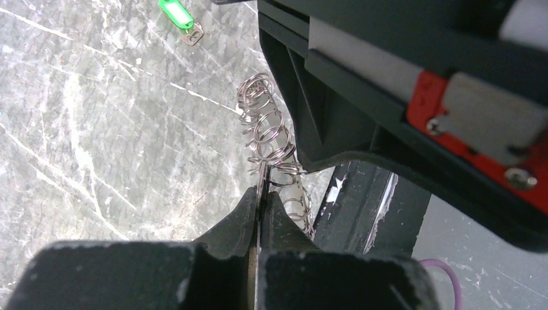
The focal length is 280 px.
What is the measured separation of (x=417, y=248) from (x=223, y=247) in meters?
0.325

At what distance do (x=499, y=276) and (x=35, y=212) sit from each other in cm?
53.2

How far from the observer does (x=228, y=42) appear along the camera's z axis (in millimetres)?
328

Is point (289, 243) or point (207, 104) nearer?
point (289, 243)

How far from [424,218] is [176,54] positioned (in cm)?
35.0

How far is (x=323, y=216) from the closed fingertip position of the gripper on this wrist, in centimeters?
19.0

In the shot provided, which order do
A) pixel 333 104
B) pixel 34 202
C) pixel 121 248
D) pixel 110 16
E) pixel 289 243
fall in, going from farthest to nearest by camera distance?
pixel 110 16 > pixel 34 202 > pixel 333 104 > pixel 289 243 > pixel 121 248

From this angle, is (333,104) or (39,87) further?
(39,87)

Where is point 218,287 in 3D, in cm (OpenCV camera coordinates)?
(-1.0, 2.4, 5.0)

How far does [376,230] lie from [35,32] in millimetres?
441

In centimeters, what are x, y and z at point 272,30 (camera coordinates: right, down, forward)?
(0.0, -4.2, 9.2)

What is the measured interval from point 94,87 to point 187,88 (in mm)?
102

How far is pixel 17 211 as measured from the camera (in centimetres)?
28.6

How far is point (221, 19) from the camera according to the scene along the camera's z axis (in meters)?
0.330

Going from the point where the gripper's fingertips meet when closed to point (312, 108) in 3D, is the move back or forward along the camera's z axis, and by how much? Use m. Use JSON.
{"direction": "back", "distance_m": 0.044}

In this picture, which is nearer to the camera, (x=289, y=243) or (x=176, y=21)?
(x=289, y=243)

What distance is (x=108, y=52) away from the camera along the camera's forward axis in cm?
31.1

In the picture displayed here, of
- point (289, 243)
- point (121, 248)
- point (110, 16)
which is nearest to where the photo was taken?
point (121, 248)

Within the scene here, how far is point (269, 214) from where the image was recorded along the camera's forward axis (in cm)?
10.0

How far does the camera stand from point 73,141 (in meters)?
0.298

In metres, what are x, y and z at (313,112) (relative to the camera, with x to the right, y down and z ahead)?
(0.015, -0.017, 0.106)

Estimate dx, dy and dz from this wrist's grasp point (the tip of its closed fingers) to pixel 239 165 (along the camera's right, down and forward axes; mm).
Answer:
(-32, -8, 167)

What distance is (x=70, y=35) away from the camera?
12.14 inches

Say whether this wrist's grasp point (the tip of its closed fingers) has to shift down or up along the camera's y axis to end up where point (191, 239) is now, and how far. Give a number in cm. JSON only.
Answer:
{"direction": "down", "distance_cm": 7.2}

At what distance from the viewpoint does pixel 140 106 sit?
1.017 feet

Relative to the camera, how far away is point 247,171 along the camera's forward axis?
1.041 ft

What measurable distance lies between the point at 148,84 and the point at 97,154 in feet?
0.309
